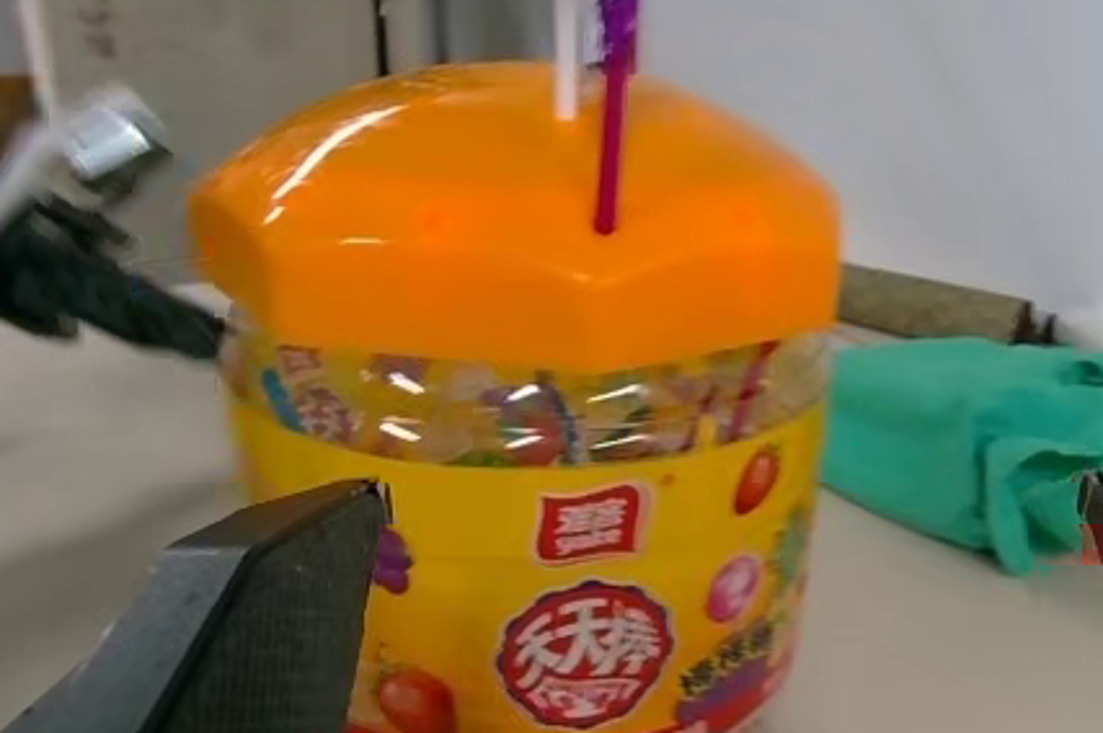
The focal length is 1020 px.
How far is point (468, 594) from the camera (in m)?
0.19
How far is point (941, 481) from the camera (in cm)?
47.3
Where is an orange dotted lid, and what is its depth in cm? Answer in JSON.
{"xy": [409, 220], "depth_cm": 16.3}
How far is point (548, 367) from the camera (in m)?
0.17
